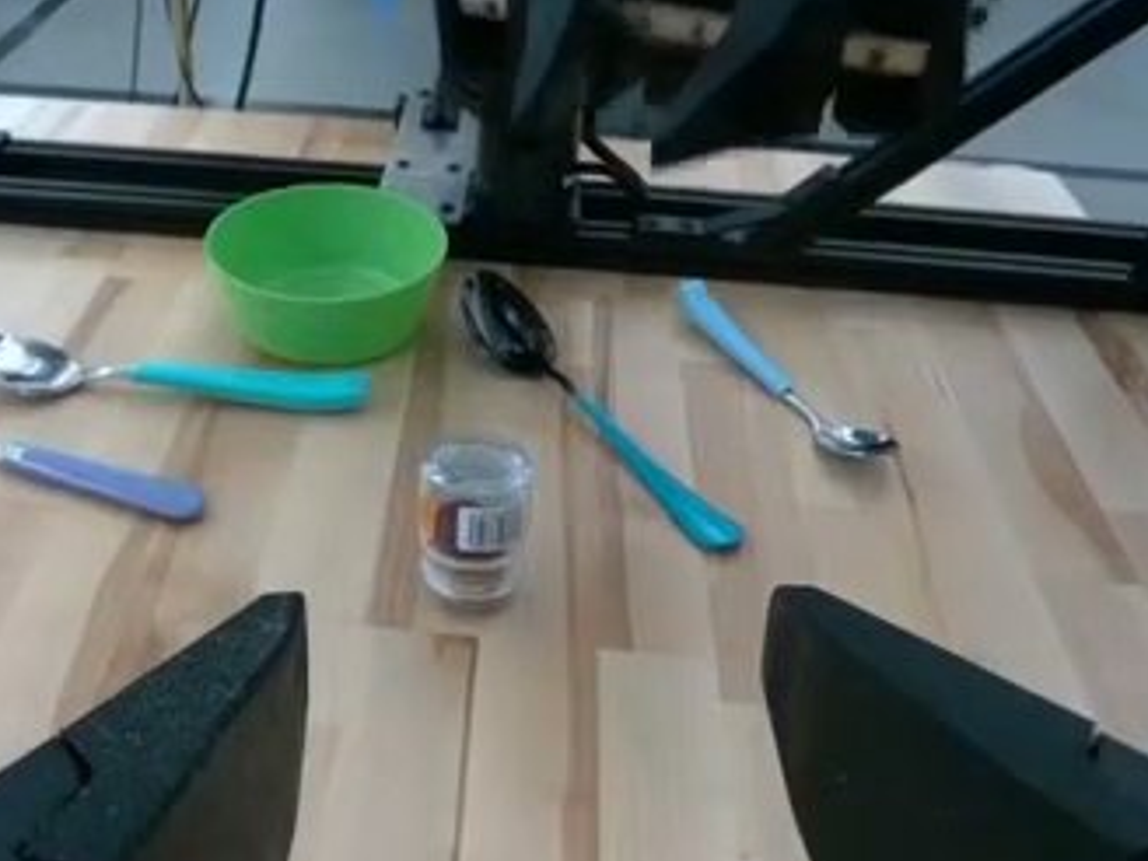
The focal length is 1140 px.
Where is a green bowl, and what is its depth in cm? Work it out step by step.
Position in the image: (323, 250)
Endpoints: (218, 274), (435, 274)
Apparent span = 435 - 218 = 217 px
Actual span: about 10.8 cm
Distance = focal length * actual span / apparent span = 1140 * 10.8 / 217 = 56.7 cm
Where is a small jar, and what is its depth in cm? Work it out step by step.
Position in the image: (477, 467)
Endpoints: (477, 439), (477, 603)
Apparent span = 603 - 439 = 164 px
Actual span: about 6.2 cm
Distance = focal length * actual span / apparent span = 1140 * 6.2 / 164 = 43.1 cm
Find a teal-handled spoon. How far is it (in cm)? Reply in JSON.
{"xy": [509, 327], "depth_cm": 55.6}
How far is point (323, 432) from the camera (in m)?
0.513
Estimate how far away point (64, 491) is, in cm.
47.5
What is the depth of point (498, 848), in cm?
35.3
